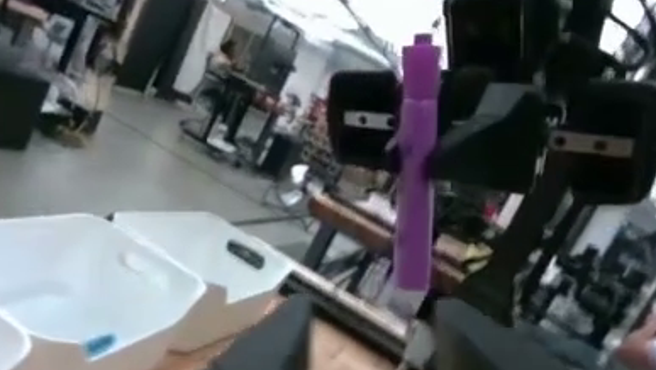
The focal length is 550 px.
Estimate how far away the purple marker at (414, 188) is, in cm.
26.0
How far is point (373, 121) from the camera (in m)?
0.355
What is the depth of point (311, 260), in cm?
189.2
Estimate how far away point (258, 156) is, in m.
5.102
